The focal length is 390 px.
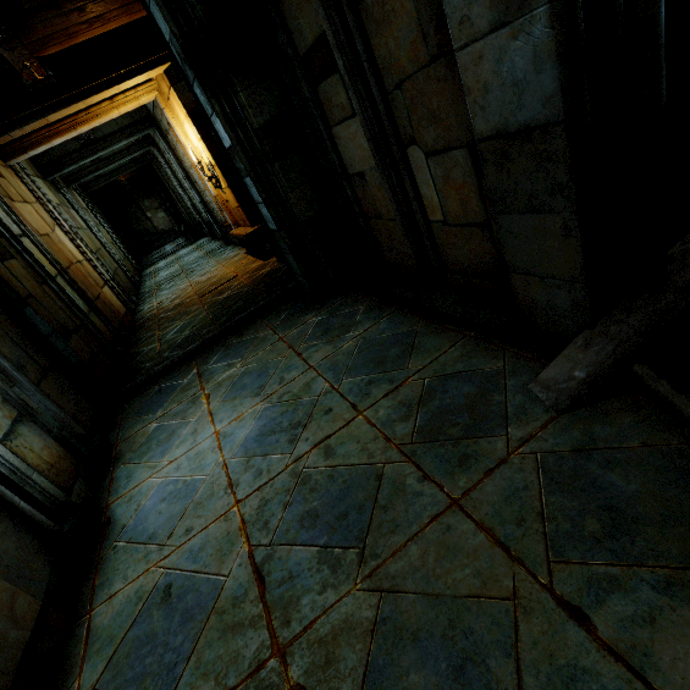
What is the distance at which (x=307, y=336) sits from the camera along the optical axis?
3.92 meters

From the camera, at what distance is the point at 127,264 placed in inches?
565

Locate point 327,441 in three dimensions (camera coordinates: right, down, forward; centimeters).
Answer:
(-11, 62, 245)

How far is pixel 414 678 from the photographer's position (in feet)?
4.13

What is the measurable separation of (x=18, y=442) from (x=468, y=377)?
10.0 feet

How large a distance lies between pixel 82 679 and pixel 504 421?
2.38 m

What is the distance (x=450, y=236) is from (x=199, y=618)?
8.87 feet

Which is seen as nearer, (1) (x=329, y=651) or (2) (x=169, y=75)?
(1) (x=329, y=651)

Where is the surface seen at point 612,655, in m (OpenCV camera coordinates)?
(0.79, 0.91, 1.10)

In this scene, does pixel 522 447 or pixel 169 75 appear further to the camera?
pixel 169 75

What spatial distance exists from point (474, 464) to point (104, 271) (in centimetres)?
1020

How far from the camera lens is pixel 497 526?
155 centimetres

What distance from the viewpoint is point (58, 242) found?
287 inches

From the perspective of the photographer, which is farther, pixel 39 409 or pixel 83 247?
pixel 83 247

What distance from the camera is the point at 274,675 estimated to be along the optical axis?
145 cm

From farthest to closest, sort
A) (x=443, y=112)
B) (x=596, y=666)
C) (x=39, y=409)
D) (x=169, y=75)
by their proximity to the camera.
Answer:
1. (x=169, y=75)
2. (x=39, y=409)
3. (x=443, y=112)
4. (x=596, y=666)

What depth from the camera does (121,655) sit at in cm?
183

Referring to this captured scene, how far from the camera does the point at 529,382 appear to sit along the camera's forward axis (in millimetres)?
2120

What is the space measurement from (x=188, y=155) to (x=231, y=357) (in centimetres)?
737

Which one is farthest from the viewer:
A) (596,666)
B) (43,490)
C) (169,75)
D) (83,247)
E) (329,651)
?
(83,247)

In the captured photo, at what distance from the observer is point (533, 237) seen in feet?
6.26

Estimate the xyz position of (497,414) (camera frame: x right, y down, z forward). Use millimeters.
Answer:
(807, 371, 2032)

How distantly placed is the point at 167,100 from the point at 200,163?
4.48 feet
